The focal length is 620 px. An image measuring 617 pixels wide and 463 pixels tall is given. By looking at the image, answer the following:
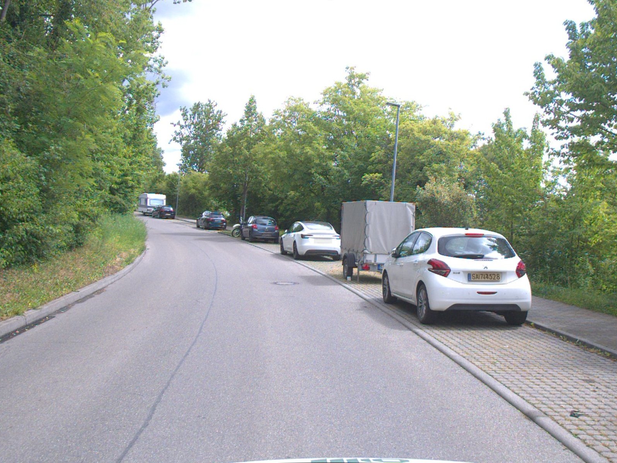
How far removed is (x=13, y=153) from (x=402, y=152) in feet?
67.1

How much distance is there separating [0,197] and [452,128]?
21.2m

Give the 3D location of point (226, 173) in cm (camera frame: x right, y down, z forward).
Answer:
(-571, -383, 4337)

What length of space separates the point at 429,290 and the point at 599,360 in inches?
112

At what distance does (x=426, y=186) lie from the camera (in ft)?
76.5

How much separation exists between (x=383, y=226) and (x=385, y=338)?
7336 mm

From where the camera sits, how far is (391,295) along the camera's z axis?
1218 centimetres

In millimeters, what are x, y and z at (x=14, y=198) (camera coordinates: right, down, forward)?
(-4842, -509, 10395)

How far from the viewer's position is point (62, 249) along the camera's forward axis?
603 inches

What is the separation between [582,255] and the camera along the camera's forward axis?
51.4 ft

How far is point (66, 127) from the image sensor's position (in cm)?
1253

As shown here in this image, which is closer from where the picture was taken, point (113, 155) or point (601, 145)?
point (601, 145)

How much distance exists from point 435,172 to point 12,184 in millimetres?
17507

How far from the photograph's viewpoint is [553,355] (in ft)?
24.3

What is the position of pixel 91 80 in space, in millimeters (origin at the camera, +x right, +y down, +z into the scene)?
(-4259, -2838, 12380)

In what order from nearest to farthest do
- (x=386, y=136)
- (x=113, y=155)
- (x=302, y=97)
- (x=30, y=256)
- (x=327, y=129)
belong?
(x=30, y=256) < (x=113, y=155) < (x=386, y=136) < (x=327, y=129) < (x=302, y=97)

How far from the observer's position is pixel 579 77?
11.0 metres

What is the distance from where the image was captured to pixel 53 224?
42.7 ft

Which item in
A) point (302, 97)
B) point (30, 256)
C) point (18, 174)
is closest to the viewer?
point (18, 174)

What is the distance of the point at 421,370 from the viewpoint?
675cm

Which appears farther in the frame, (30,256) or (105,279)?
(105,279)

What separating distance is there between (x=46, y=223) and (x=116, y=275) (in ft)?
14.4

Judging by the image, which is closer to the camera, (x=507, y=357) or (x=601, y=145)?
(x=507, y=357)
